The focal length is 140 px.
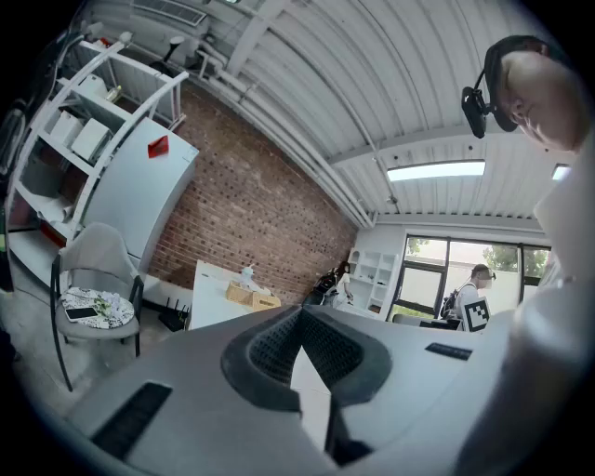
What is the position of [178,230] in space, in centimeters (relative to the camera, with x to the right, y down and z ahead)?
(-125.9, -6.0, 119.6)

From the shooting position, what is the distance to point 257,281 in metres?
1.829

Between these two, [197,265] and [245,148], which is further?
[245,148]

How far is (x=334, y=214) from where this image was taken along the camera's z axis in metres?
2.801

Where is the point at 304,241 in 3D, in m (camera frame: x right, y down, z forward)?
(0.072, 0.090, 2.332)

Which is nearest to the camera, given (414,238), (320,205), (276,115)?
(276,115)

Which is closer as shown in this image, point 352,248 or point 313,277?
point 313,277

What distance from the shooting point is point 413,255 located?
2654 millimetres

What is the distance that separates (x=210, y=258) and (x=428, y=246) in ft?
13.051

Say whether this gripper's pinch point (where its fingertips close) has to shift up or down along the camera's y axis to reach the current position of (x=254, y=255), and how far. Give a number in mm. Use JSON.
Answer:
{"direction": "down", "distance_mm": 201}

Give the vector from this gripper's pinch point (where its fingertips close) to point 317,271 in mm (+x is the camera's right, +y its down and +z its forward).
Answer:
(320, 631, 2487)

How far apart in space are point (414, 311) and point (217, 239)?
3.758 meters

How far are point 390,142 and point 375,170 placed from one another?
709 millimetres

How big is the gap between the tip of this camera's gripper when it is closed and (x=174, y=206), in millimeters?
1610

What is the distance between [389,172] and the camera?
1.558 metres

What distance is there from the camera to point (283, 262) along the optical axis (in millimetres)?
2085

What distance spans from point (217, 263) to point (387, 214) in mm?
3517

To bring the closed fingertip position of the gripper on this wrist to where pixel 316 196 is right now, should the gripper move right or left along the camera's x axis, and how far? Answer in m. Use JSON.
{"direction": "right", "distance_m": 0.285}

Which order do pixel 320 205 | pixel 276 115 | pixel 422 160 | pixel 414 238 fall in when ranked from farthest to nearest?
1. pixel 414 238
2. pixel 320 205
3. pixel 422 160
4. pixel 276 115

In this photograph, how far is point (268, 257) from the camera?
1915 mm

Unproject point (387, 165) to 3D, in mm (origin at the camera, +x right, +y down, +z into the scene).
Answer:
(1368, -1116, 1868)

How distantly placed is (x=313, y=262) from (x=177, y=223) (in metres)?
2.116

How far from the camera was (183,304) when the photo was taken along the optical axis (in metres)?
1.213

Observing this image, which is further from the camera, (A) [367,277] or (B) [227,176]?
(A) [367,277]

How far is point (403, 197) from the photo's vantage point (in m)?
2.366

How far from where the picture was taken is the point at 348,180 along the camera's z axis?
2540 millimetres

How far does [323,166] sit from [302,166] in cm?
33.3
